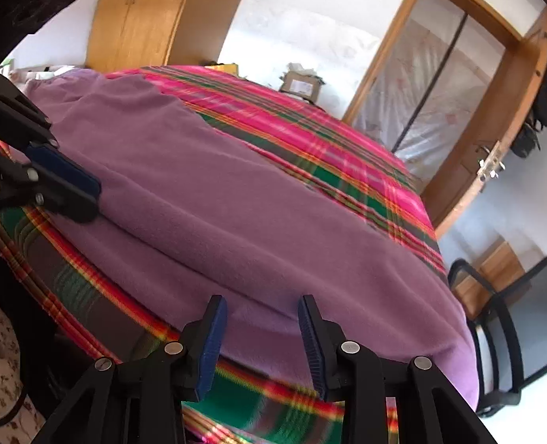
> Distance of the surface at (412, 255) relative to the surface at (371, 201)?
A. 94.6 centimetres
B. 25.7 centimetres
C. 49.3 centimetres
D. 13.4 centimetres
D. 13.4 centimetres
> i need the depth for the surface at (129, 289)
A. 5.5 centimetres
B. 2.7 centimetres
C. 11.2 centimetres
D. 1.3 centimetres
C. 11.2 centimetres
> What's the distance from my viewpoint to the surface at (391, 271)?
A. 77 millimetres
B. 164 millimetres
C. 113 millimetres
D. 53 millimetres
B. 164 millimetres
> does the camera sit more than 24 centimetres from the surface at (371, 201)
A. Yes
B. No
A. Yes
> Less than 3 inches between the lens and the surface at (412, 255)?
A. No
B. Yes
A. No
